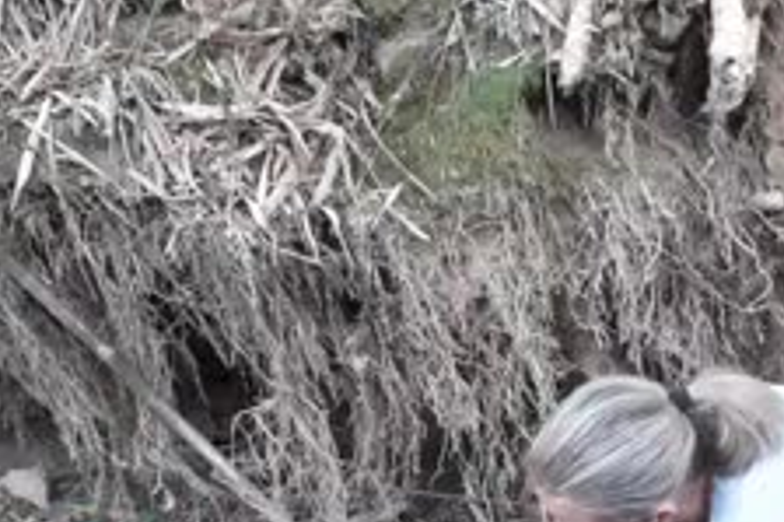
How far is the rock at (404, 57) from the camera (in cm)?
331.4
